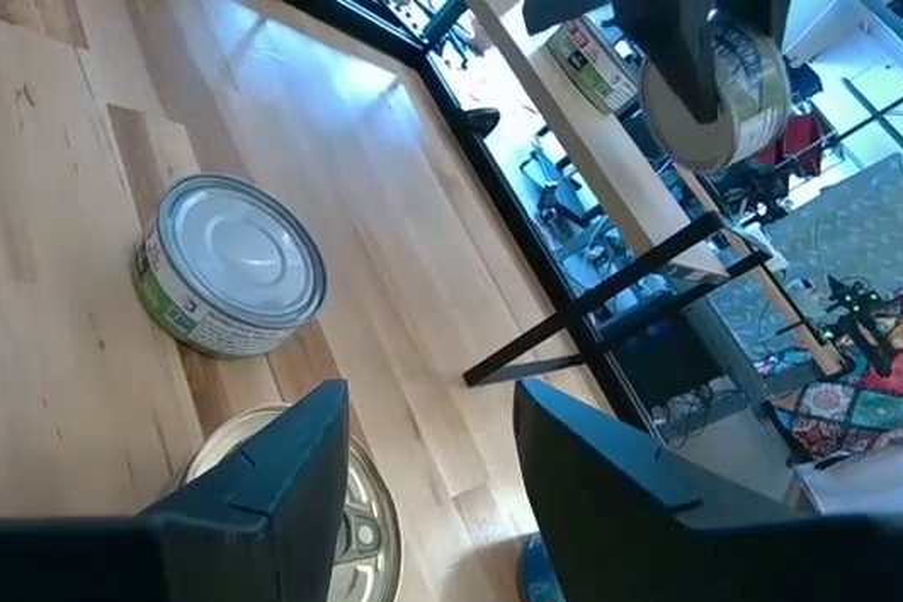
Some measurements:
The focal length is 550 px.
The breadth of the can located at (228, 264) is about 0.08 m.
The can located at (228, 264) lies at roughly 0.24 m from the camera.
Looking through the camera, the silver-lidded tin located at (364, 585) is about 0.19 m away.
